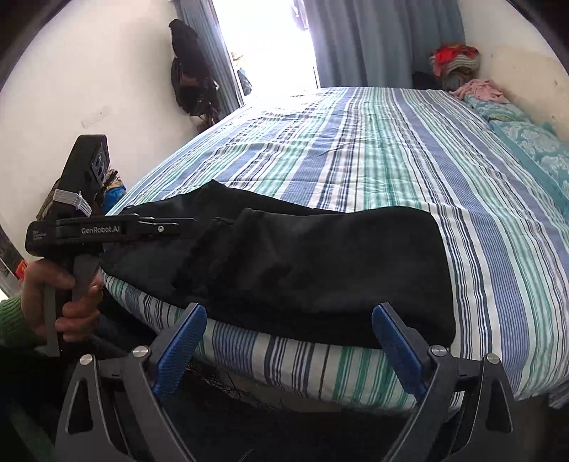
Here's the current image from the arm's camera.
Question: What's the distance from my viewpoint to the bed at (373, 149)?
A: 73.7 cm B: 46.6 cm C: 29.5 cm
Answer: B

Question: What's the distance from my viewpoint to pixel (216, 80)?
A: 111.8 cm B: 202.5 cm
Answer: B

Question: What's the distance from my viewpoint to pixel (173, 155)?
A: 45.3 cm B: 139.1 cm C: 79.4 cm D: 25.9 cm
Answer: C

Question: What's the distance from my viewpoint to pixel (248, 100)?
A: 457.7 cm B: 157.7 cm C: 268.7 cm
Answer: C

Question: What's the distance from my viewpoint to pixel (211, 365)?
A: 12.0 cm B: 21.5 cm
Answer: B

Question: What's the distance from my viewpoint to pixel (452, 133)?
A: 51.4 cm B: 81.8 cm C: 130.4 cm
Answer: A

